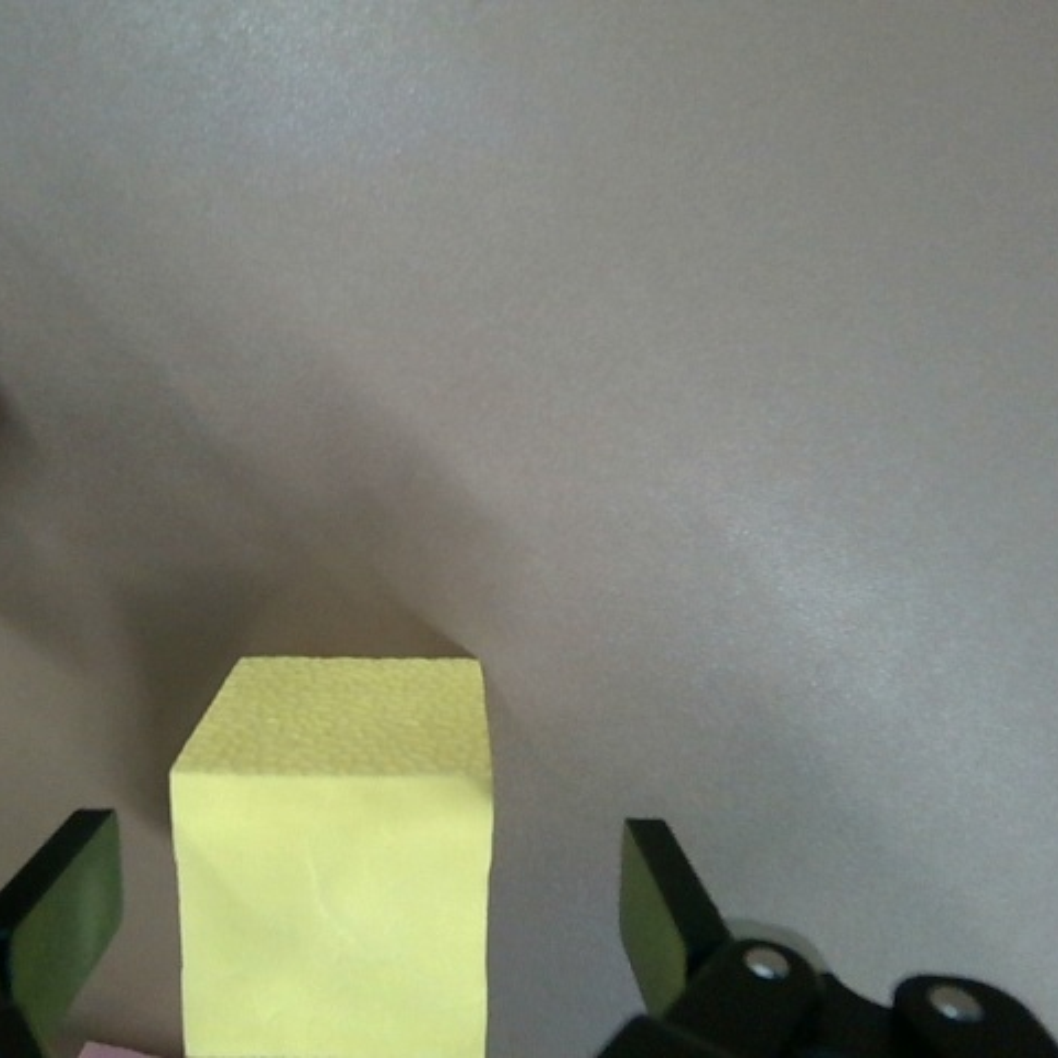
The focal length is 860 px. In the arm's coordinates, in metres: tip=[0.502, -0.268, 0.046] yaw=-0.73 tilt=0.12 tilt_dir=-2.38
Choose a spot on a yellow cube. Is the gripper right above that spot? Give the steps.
Yellow cube: pixel (333, 847)
Going straight down, the gripper lands at: (372, 861)
Gap right in the image ≈ -0.005 m
Gap up in the image ≈ 0.013 m
Image right, in the arm's axes = (cos(yaw), sin(yaw)) = (cos(-0.73), sin(-0.73)) = (0.745, -0.667)
Image up, in the arm's axes = (-sin(yaw), cos(yaw)) = (0.667, 0.745)
Move = gap right · image right + gap up · image up = -0.005 · (0.745, -0.667) + 0.013 · (0.667, 0.745) = (0.005, 0.013) m
New position = tip + move = (0.502, -0.268) + (0.005, 0.013) = (0.507, -0.255) m
Length of the move = √(0.005² + 0.013²) = 0.014 m
Lined up (within 0.02 m)? 0.014 < 0.02, so yes
